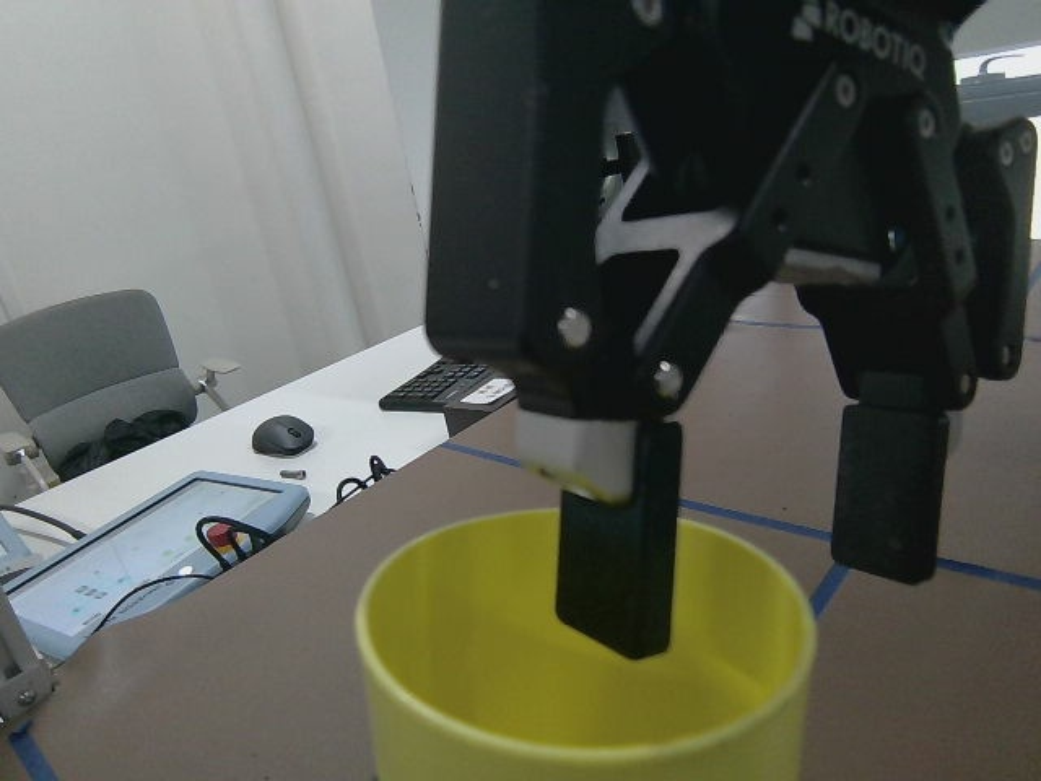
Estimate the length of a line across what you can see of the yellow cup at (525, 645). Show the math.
Physical size ≈ 7.1 cm
Edges: (360, 645), (814, 645)
Size in pixels = 814 - 360 = 454 px
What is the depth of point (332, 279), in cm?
253.6
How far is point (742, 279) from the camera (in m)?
0.124
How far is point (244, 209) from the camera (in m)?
2.551
